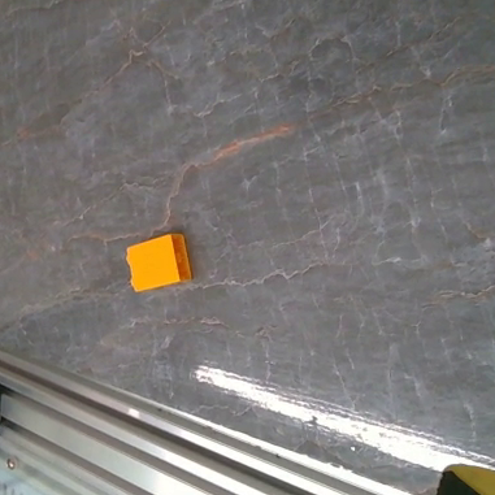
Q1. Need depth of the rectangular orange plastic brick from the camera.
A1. 13 in

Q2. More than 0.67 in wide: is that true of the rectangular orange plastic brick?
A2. yes

